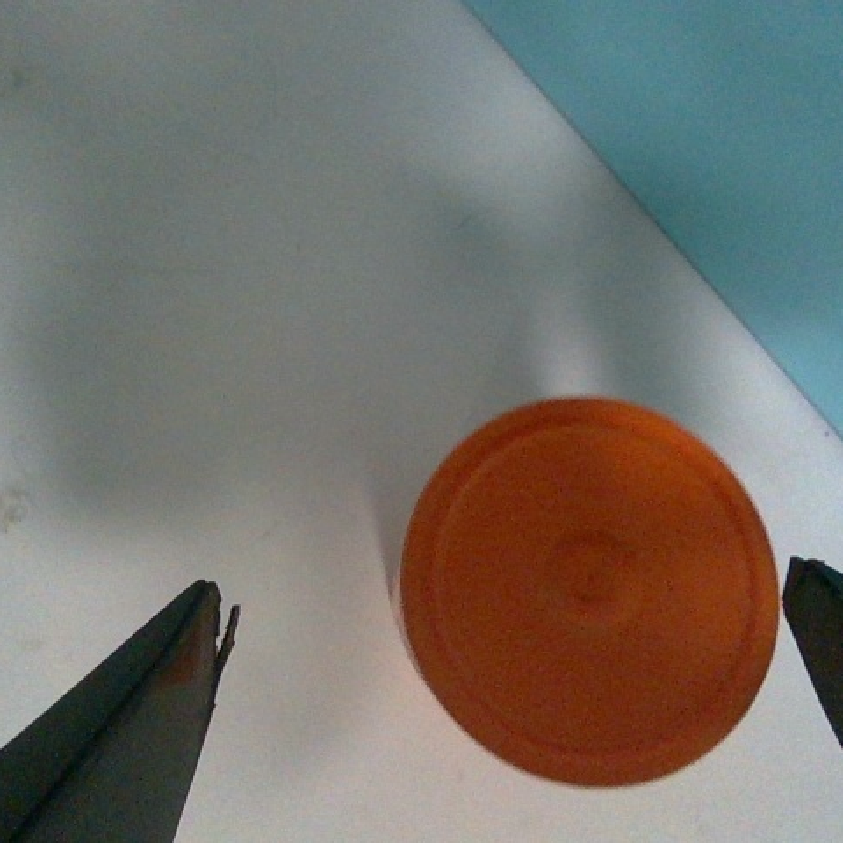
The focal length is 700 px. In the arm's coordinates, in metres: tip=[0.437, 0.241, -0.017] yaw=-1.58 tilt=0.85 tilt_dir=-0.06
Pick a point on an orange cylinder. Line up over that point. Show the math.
Orange cylinder: pixel (589, 606)
Where the gripper would land: (473, 586)
Offset right in the picture ≈ 0.011 m
Offset up in the picture ≈ -0.004 m
Picture right, in the arm's axes = (cos(yaw), sin(yaw)) = (cos(-1.58), sin(-1.58)) = (-0.009, -1.000)
Picture up, in the arm's axes = (-sin(yaw), cos(yaw)) = (1.000, -0.009)
Move = offset right * picture right + offset up * picture up = 0.011 * (-0.009, -1.000) + (-0.004) * (1.000, -0.009) = (-0.004, -0.011) m
New position = tip + move = (0.437, 0.241) + (-0.004, -0.011) = (0.433, 0.230) m
Length of the move = sqrt((-0.004)^2 + (-0.011)^2) = 0.012 m
Lined up already (within 0.02 m)? 0.012 < 0.02, so yes
